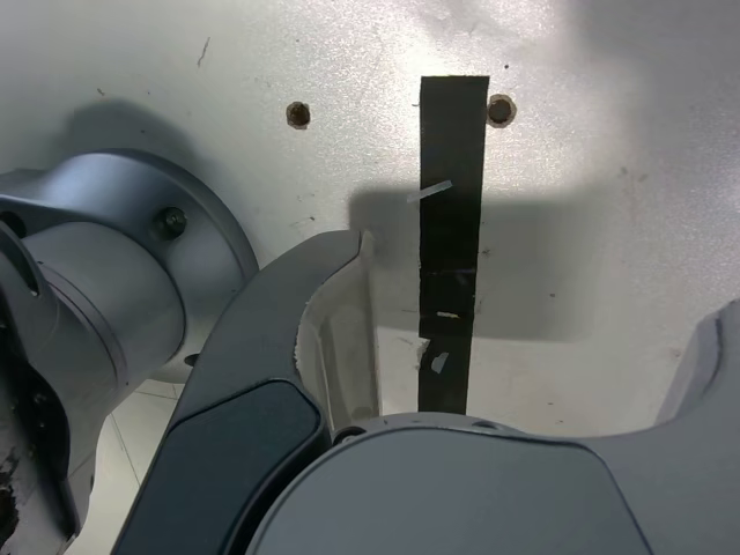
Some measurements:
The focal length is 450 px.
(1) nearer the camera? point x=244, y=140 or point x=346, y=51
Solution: Point x=346, y=51
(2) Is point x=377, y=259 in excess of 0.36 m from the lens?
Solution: No
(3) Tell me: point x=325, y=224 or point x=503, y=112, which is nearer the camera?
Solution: Point x=503, y=112
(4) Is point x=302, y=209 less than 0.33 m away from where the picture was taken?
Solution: Yes
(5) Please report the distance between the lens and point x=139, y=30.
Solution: 0.155 m
